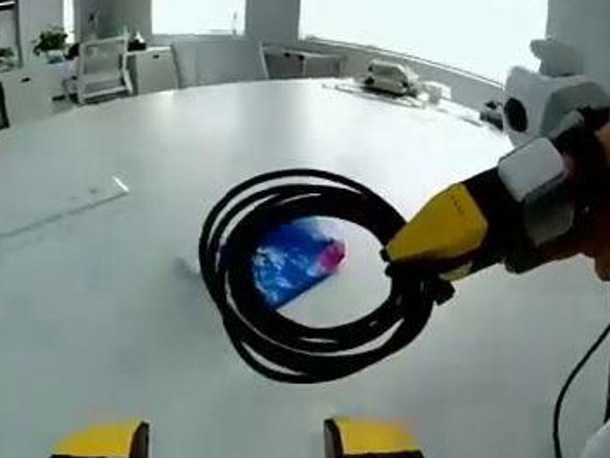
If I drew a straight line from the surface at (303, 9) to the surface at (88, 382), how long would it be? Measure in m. 2.884
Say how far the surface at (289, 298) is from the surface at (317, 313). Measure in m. 0.026
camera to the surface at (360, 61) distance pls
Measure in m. 2.311
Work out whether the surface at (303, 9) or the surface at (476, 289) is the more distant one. surface at (303, 9)
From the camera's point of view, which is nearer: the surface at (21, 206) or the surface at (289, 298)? surface at (289, 298)
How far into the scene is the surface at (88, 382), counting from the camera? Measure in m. 0.189
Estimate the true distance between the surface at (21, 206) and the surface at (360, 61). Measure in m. 2.372
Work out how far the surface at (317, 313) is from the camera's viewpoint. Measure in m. 0.282
